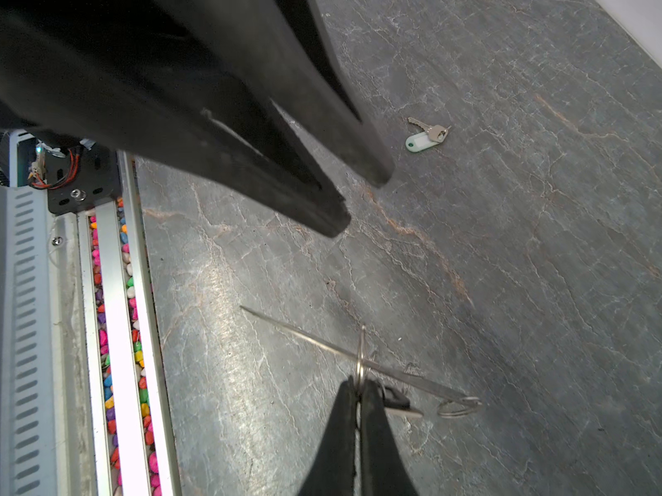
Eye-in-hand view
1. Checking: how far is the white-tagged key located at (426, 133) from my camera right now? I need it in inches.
I'd estimate 13.1 inches.
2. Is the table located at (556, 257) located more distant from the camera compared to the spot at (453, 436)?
yes
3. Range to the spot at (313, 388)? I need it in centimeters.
Roughly 26.3 centimeters.
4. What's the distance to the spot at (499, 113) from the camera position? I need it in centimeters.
About 33.8 centimeters from the camera.
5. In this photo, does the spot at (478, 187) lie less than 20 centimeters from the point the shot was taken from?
no
